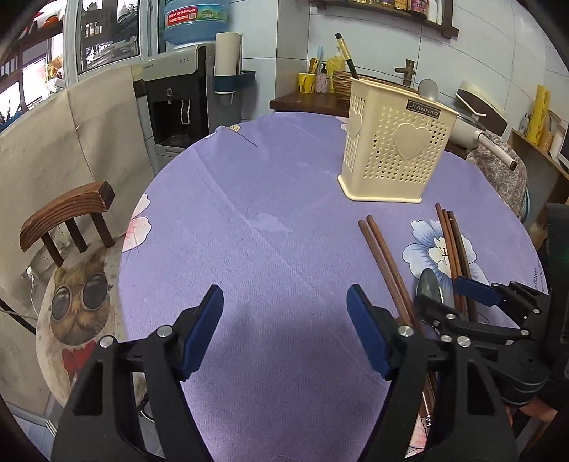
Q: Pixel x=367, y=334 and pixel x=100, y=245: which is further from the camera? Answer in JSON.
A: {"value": "pixel x=100, y=245"}
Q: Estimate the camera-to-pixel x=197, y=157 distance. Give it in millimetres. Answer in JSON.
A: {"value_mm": 350}
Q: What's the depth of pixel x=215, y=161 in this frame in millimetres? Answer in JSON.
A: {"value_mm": 338}
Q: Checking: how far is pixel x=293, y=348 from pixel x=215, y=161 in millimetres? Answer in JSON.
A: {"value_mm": 305}
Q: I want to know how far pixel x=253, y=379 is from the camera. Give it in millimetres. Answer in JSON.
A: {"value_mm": 127}
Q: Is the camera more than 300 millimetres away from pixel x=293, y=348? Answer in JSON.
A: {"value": false}
